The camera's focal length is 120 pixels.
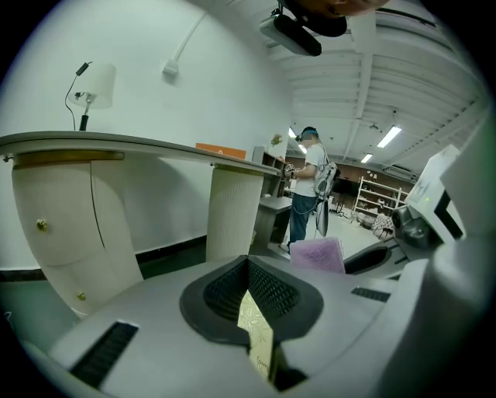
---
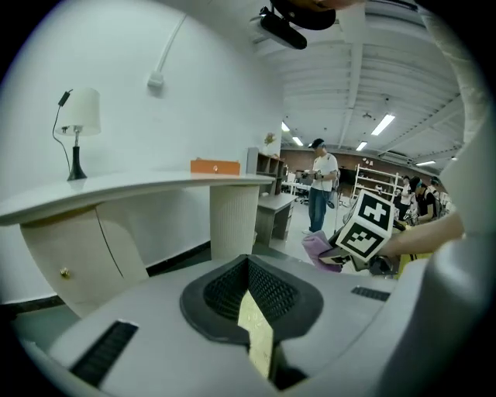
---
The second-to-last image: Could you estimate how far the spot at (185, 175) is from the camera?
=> approx. 0.772 meters
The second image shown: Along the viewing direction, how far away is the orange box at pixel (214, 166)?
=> approx. 0.534 meters
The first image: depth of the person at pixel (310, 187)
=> approx. 1.184 meters
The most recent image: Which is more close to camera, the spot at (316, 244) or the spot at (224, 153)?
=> the spot at (316, 244)
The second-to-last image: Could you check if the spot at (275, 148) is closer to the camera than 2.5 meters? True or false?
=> true
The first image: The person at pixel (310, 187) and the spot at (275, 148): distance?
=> approx. 0.827 meters
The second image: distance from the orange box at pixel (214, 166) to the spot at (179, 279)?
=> approx. 0.525 meters
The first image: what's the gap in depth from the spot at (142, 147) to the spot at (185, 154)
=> approx. 0.088 meters
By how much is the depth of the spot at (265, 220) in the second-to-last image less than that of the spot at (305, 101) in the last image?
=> 0.820 meters
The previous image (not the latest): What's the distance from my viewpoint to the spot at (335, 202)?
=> approx. 4.526 meters
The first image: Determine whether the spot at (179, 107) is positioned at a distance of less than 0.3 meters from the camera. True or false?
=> false
